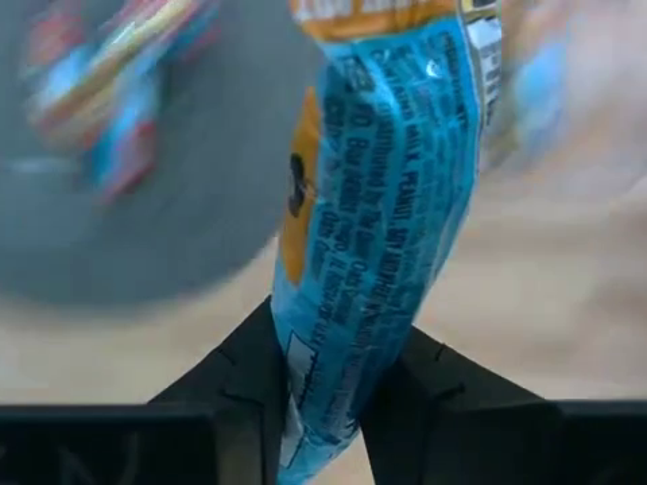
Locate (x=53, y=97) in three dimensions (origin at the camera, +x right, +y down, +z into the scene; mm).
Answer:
(-203, -109, 311)

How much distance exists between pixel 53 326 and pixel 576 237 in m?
0.380

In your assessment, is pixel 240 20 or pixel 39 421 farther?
pixel 240 20

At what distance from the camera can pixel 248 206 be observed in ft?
1.028

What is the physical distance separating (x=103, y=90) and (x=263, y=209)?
0.483 ft

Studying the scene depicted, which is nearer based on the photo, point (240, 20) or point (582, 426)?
point (582, 426)

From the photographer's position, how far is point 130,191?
0.312m

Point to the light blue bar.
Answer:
(318, 384)

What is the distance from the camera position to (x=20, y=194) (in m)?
0.311

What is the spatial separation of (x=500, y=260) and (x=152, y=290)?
0.811 feet

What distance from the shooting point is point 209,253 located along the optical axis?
1.025ft

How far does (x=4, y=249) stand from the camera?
1.018 feet

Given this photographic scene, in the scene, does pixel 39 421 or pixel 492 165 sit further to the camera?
pixel 492 165

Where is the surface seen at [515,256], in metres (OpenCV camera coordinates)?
(0.132, 0.010, 0.316)

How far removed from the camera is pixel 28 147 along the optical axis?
0.311 meters

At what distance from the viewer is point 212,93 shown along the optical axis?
31.4cm

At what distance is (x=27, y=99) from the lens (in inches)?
12.26

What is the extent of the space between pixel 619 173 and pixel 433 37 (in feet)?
1.098
